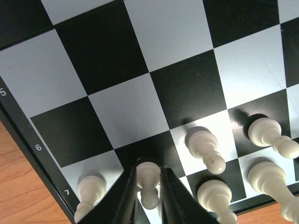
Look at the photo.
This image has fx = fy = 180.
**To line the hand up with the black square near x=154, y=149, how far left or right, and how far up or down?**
right by 0.1 in and up by 0.4 in

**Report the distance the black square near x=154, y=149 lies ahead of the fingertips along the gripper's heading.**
0.4 in

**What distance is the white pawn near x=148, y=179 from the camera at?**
3.6 in

